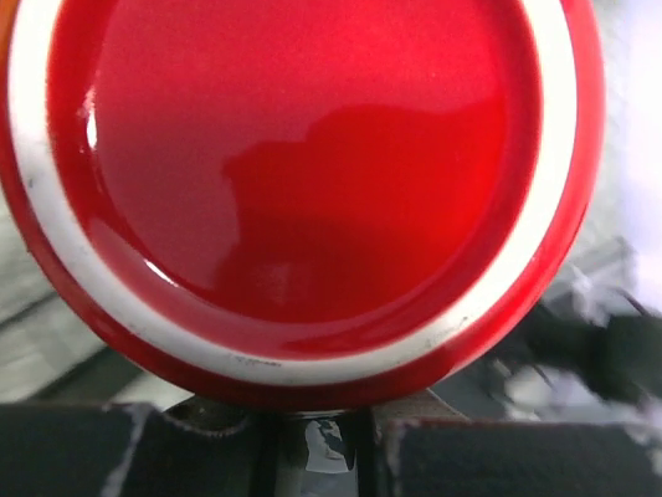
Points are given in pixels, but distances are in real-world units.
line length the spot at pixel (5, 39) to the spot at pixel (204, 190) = 3.4 cm
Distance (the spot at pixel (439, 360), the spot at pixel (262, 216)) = 3.6 cm
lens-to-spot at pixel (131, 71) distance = 7.8 cm
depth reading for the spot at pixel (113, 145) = 7.9 cm
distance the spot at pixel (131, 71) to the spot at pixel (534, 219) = 6.7 cm
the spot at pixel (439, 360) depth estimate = 7.3 cm
